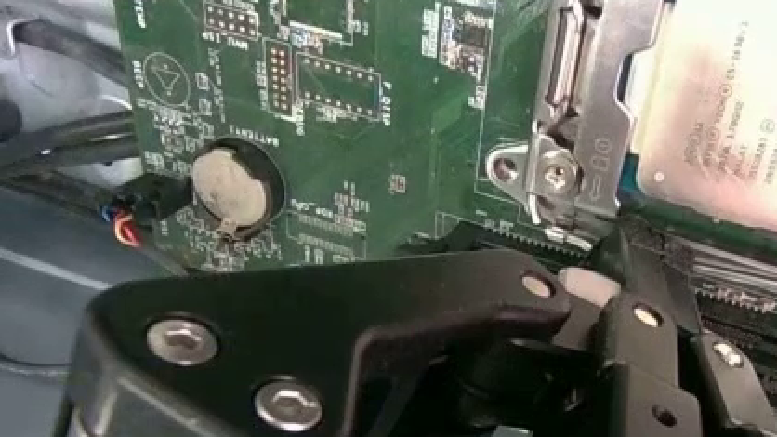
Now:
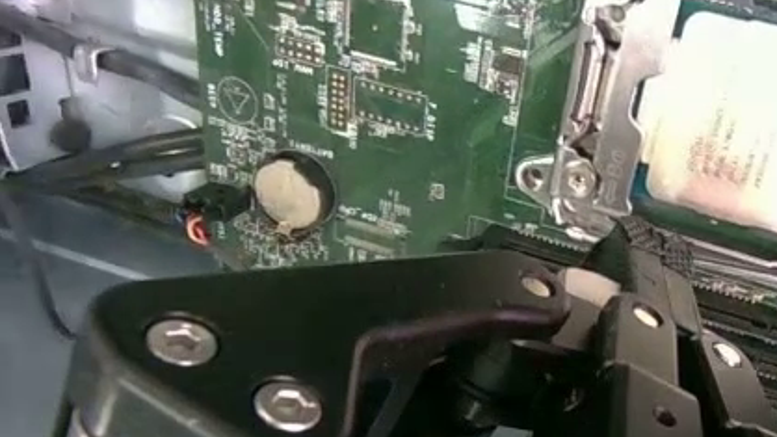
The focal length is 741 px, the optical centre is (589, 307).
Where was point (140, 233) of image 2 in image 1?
[83, 226]
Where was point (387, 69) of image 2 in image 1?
[332, 43]
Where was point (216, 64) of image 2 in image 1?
[139, 37]
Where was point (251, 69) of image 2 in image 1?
[179, 44]
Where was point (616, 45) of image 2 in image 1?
[597, 12]
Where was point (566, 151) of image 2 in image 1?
[541, 139]
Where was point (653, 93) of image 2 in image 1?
[642, 71]
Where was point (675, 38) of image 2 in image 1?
[668, 2]
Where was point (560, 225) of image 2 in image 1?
[537, 224]
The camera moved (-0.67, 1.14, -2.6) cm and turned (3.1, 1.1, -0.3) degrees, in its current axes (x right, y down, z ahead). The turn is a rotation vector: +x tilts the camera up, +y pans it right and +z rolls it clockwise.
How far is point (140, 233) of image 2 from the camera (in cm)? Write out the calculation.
Same point in image 1: (83, 226)
Lens distortion: too large to triangulate
Estimated depth ~ 24.4 cm
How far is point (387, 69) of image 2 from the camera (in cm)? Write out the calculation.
Same point in image 1: (332, 43)
Lens distortion: small
Without the rotation = (332, 43) rotated by (-3.1, -1.1, 0.3) degrees = (322, 84)
Shift in x = 322 - 387 = -65 px
Pixels from centre = 322 - 589 = -267 px
Depth = (focal length * move right - pixels from centre * move ahead) / shift = (741 * (-0.67) - (-267) * (-2.6)) / (-65) = (-496.47 - 694.2) / (-65) = -1190.67 / (-65) = 18.3 cm
